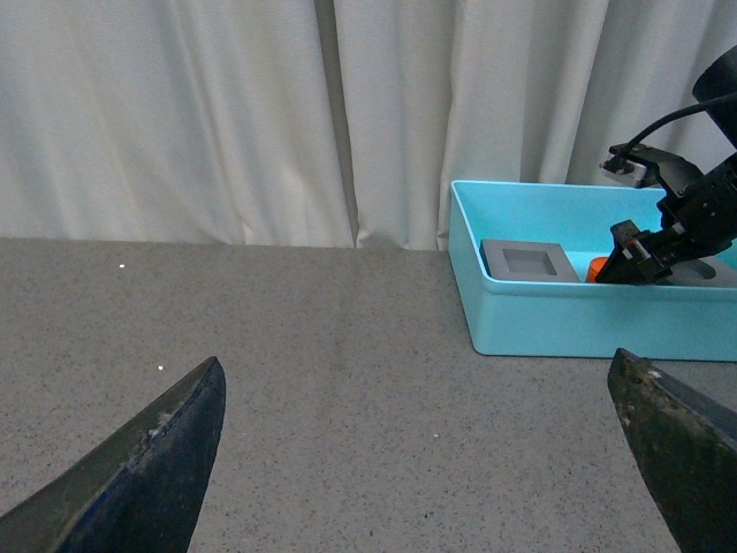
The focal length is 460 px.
Estimate how far from the lens point column 225, row 469 is. Answer in cm. 37.2
How far away does point column 187, row 122 sit from the point where this was shot in cm? 57.9
How far does point column 653, row 343 sit from point column 263, row 324 in cm? 42.0
